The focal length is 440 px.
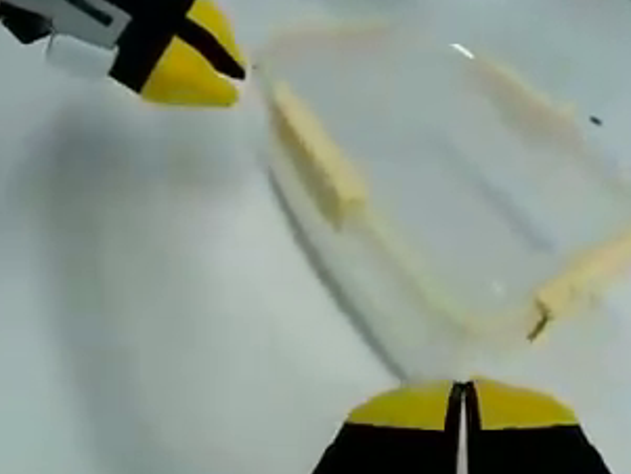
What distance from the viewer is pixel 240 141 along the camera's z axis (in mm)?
264

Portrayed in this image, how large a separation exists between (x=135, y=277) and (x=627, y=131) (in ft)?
1.21

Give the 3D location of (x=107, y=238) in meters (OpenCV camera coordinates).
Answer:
(-0.110, 0.003, 0.214)

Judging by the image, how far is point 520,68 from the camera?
348 millimetres

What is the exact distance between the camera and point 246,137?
266mm

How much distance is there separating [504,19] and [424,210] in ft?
1.12

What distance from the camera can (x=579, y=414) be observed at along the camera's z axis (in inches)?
5.97

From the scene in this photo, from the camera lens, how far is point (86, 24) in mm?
157

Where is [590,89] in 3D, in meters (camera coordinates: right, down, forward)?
(0.248, -0.136, 0.335)

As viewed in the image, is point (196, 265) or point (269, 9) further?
point (269, 9)

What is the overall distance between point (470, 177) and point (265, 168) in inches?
4.71

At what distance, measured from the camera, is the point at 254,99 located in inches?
11.57

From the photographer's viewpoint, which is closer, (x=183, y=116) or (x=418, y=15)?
(x=183, y=116)

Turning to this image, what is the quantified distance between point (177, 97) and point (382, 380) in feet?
0.50

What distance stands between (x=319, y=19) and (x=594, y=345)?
36.0 centimetres

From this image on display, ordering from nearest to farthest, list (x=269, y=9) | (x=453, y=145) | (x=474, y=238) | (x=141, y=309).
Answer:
(x=141, y=309)
(x=474, y=238)
(x=453, y=145)
(x=269, y=9)

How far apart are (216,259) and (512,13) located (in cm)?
46.5

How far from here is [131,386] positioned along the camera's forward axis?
0.543ft

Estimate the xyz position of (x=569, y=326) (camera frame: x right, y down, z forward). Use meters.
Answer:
(0.115, 0.045, 0.180)

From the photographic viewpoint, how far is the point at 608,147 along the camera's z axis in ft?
0.90

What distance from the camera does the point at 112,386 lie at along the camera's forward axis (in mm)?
165

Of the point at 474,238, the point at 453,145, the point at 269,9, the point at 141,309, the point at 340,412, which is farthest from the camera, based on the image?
the point at 269,9

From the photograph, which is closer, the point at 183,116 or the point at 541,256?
the point at 541,256
